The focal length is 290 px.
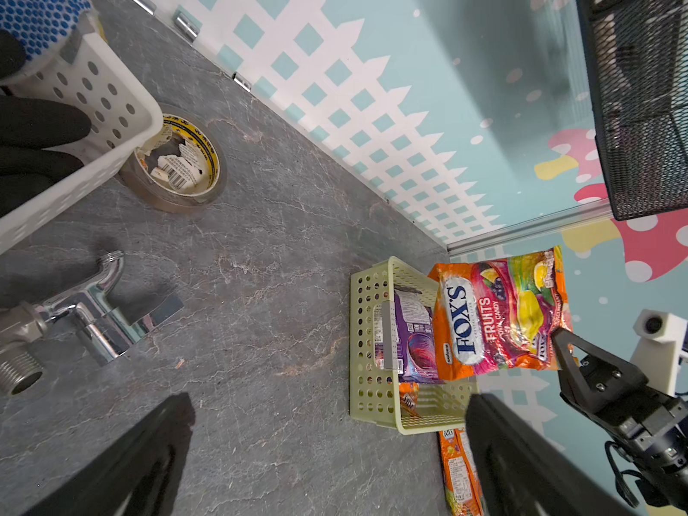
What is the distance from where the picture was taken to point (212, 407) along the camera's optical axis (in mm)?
260

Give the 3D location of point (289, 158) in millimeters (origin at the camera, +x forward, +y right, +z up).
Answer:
(421, -82, 139)

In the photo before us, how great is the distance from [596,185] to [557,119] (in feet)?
0.888

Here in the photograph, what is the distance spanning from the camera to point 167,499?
82 mm

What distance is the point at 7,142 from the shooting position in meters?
0.143

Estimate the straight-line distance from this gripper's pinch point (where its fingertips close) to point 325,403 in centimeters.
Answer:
30.0

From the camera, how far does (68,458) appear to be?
182 millimetres

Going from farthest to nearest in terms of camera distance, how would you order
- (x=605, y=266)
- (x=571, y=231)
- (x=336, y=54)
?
(x=571, y=231) > (x=605, y=266) > (x=336, y=54)

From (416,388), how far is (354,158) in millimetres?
410

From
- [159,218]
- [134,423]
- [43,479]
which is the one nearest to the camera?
[43,479]

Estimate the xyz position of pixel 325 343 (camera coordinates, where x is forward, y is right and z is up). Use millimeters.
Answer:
(394, -26, -108)

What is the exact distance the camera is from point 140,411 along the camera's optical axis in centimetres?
21.7

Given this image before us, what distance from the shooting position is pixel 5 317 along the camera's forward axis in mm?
155

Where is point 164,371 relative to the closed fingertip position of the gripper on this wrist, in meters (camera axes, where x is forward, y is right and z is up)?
(0.140, -0.146, -0.042)

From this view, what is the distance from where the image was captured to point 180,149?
0.919ft

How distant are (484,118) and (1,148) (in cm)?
58.4

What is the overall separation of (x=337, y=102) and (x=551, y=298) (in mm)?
396

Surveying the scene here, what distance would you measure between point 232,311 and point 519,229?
81.3 cm

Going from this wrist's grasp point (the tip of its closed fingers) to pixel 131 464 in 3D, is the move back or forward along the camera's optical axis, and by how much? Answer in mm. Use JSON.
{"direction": "back", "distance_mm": 30}

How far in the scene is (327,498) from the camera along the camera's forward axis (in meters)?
0.339

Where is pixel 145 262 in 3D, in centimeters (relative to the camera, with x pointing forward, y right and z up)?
(24.2, -17.6, -0.3)

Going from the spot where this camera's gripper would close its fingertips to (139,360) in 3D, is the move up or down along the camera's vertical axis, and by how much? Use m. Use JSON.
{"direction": "down", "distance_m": 0.030}

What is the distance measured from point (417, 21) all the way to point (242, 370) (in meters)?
0.441

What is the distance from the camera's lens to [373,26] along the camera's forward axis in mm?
367

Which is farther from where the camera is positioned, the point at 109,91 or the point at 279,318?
the point at 279,318

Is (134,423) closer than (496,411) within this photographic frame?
No

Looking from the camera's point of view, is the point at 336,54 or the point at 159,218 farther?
the point at 336,54
